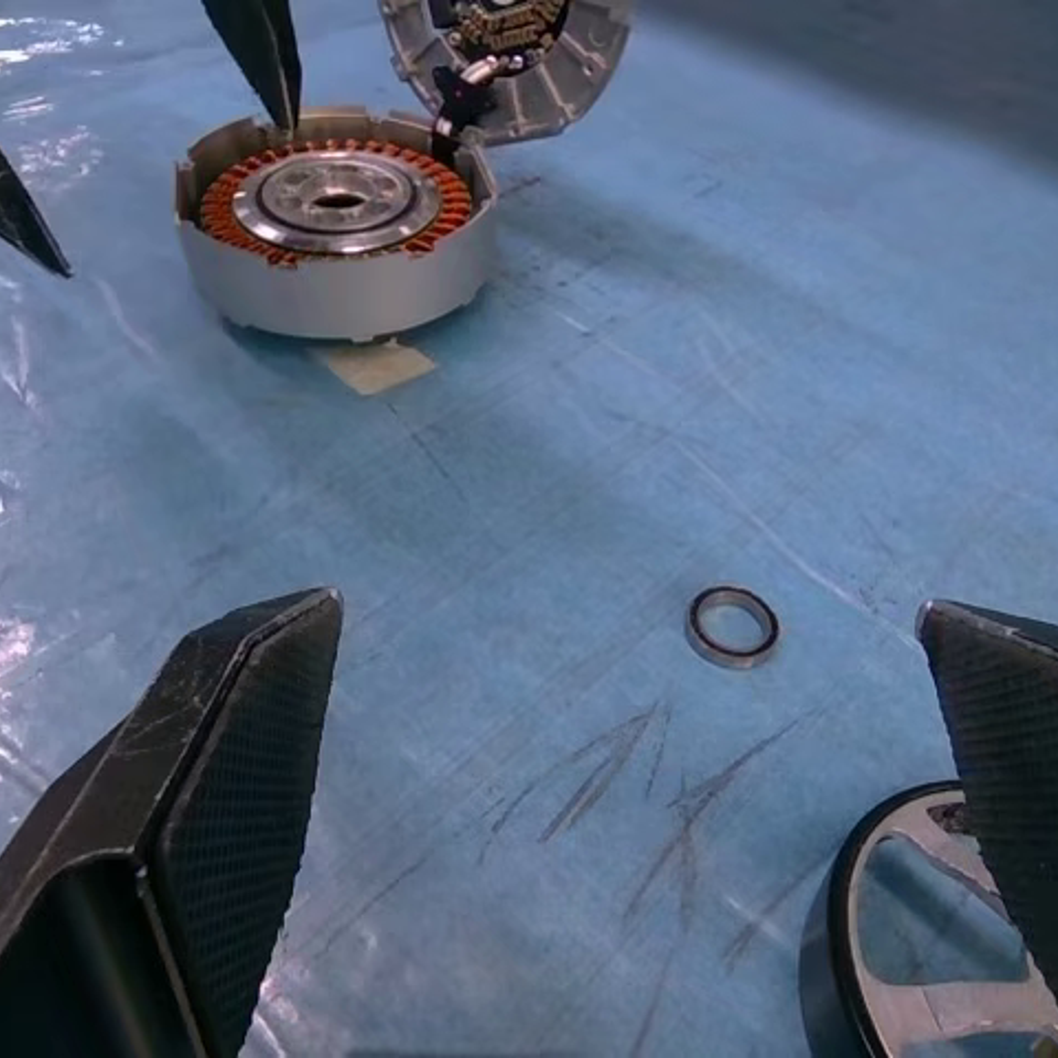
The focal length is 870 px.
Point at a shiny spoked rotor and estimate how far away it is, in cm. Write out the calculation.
Position in the image: (307, 199)
Edges: (202, 213), (465, 187)
Apparent span = √((465 - 202)² + (213 - 187)²) = 264 px
Real span ≈ 7.8 cm
Distance = focal length · real span / apparent span = 870 · 7.8 / 264 = 25.7 cm
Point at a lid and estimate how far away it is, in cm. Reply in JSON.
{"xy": [556, 45], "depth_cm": 24.5}
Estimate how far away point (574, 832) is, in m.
0.160
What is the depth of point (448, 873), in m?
0.152
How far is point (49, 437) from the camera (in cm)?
22.3
